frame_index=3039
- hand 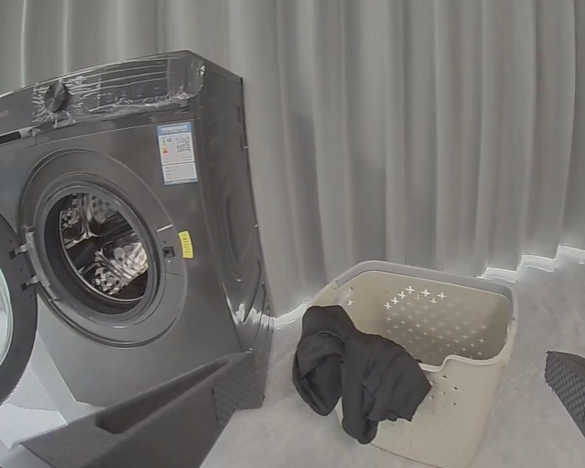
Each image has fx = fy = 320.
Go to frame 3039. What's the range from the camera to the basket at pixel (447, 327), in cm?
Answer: The camera is 67.4 centimeters from the basket at pixel (447, 327).
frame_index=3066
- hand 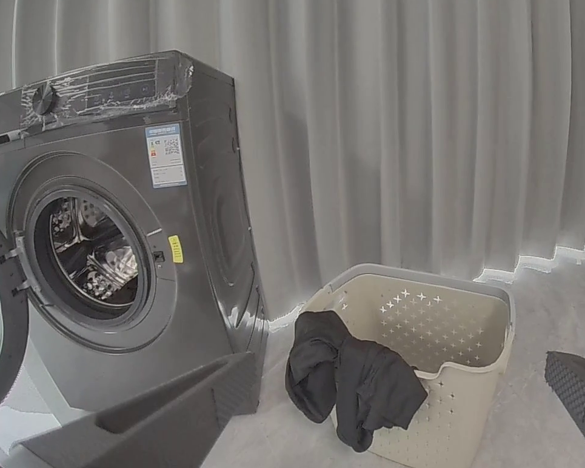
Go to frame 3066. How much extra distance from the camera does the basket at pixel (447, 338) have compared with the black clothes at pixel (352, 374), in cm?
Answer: by 17.5 centimeters
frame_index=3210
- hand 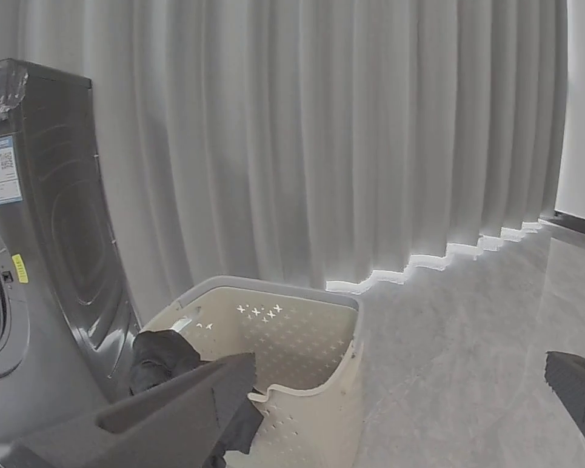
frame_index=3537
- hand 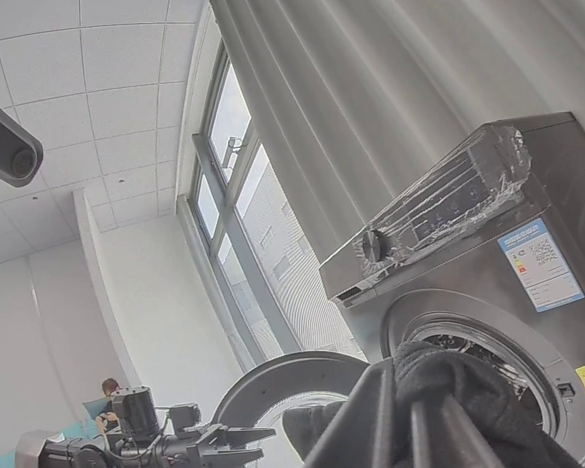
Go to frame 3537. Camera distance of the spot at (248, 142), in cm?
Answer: About 249.9 centimeters from the camera.
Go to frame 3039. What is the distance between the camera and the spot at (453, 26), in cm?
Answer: That's 82.3 centimeters.
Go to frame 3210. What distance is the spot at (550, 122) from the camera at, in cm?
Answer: Maybe 133.3 centimeters.
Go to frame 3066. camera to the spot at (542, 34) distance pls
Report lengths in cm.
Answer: Roughly 80.8 centimeters from the viewpoint.
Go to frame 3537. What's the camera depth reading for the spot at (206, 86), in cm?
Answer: I'd estimate 283.8 centimeters.
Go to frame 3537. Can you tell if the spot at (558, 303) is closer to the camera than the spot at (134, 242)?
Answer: yes
